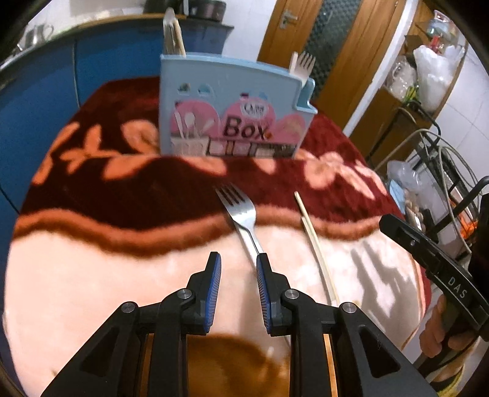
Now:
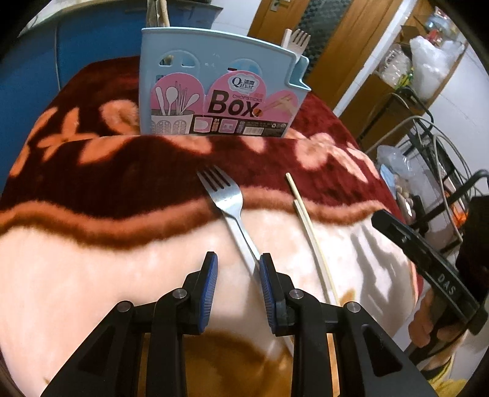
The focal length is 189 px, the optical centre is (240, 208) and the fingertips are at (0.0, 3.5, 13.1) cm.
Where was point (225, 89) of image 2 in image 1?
[237, 115]
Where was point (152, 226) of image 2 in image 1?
[171, 237]
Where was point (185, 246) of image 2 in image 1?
[201, 257]
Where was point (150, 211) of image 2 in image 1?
[169, 224]
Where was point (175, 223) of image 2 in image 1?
[193, 236]
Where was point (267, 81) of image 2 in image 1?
[276, 106]
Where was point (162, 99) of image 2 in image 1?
[180, 123]
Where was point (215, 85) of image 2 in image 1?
[228, 111]
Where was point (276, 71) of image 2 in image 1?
[283, 96]
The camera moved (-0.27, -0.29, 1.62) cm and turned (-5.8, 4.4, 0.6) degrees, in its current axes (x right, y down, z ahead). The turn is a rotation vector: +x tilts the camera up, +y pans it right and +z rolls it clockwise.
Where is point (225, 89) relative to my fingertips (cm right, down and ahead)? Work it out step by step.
Same point in image 1: (237, 115)
Lens distortion: too large to triangulate
Estimated depth ~ 15.1 cm
Right of the camera ~ -1.4 cm
Down from the camera ~ -11.2 cm
From the fingertips = (right, down, depth) - fingertips = (-1.4, -11.2, 15.1) - (0.0, 3.5, 13.1) = (-1.4, -14.7, 2.0) cm
Between the fingers? no
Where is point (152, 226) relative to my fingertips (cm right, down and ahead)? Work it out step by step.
Same point in image 1: (171, 237)
Lens distortion: small
Without the rotation = (171, 237) rotated by (5.8, -4.4, -0.6) degrees = (155, 219)
Disparity in y = 219 - 226 = -7 px, too small to triangulate
Estimated depth ~ 12.5 cm
Right of the camera ~ -6.3 cm
Down from the camera ~ 1.3 cm
From the fingertips = (right, down, depth) - fingertips = (-6.3, 1.3, 12.5) - (0.0, 3.5, 13.1) = (-6.3, -2.2, -0.6) cm
Between the fingers? no
